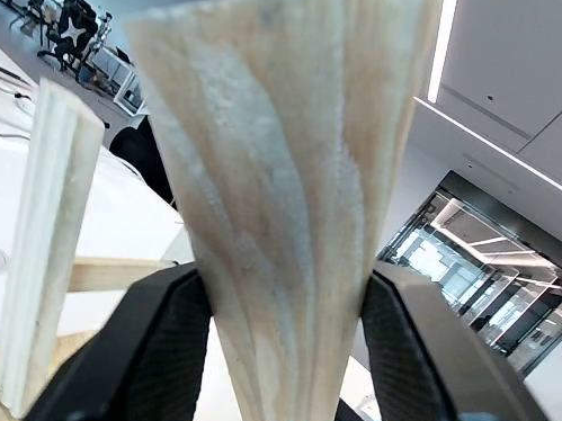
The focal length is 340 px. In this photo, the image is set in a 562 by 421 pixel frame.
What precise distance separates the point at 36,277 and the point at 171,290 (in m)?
0.174

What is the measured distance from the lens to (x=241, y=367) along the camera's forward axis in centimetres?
9.6

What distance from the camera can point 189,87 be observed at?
0.063m

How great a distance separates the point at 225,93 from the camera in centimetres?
6.3

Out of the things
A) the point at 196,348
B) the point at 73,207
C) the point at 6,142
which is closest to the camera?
the point at 196,348

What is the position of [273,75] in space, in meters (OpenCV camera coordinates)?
(-0.001, -0.023, 0.061)

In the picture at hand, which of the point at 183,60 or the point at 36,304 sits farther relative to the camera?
the point at 36,304

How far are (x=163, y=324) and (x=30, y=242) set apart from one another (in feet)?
0.583

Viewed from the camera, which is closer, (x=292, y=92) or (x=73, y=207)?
(x=292, y=92)

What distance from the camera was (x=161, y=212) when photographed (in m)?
0.842

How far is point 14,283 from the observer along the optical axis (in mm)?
205

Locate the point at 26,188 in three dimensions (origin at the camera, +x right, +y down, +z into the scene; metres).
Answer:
(-0.142, -0.012, 0.193)

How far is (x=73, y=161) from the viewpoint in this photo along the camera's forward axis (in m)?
0.181

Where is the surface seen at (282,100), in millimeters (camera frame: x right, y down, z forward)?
(0, -19, 63)

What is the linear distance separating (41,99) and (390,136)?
0.192 meters

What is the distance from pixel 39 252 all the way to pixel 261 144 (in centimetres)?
18.8

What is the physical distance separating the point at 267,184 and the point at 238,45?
24mm

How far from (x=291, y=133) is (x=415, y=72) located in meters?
0.024

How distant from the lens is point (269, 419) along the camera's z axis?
0.350ft

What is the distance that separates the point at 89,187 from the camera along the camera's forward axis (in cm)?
19.2

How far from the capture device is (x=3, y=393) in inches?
8.69

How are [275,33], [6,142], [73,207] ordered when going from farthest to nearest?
[6,142], [73,207], [275,33]

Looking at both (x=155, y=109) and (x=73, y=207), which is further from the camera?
(x=73, y=207)
